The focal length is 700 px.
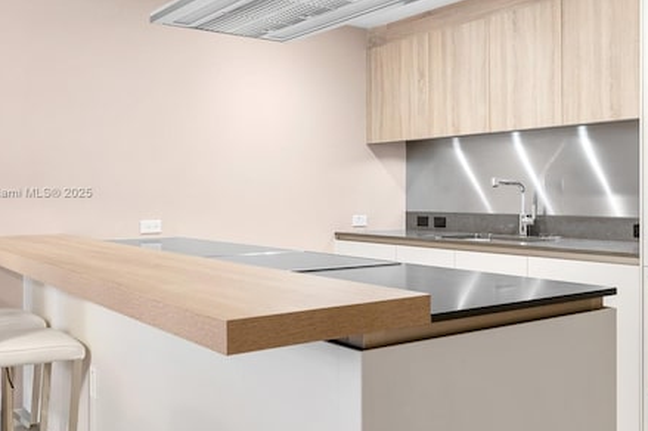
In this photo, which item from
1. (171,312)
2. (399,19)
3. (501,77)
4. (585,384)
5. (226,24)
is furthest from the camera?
(399,19)

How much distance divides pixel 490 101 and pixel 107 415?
274 centimetres

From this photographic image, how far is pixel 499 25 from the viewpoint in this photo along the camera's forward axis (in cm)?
411

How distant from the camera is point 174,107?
172 inches

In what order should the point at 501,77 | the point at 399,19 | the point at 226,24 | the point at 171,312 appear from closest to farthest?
the point at 171,312 → the point at 226,24 → the point at 501,77 → the point at 399,19

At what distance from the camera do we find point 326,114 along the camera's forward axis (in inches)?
196

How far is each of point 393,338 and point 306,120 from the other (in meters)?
3.56

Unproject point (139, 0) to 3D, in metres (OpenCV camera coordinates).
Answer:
(-1.10, -1.29, 4.23)

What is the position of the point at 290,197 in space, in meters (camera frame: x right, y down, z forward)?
(-0.23, -0.13, 4.83)

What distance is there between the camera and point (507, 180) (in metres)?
4.52

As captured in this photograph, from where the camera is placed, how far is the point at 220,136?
4.53m

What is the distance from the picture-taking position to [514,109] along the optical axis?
4031mm

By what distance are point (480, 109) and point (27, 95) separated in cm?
262

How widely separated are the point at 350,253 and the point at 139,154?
1.57m

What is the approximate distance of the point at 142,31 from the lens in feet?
13.9

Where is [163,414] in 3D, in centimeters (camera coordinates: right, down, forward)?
(-52, 64, 232)

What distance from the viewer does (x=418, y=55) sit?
471cm

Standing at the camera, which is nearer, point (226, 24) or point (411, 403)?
point (411, 403)

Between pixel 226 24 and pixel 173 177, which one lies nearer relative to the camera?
pixel 226 24

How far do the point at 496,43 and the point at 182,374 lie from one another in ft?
9.43

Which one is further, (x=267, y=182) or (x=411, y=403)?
(x=267, y=182)

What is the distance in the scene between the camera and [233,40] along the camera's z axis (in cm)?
456

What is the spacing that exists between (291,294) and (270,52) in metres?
3.46
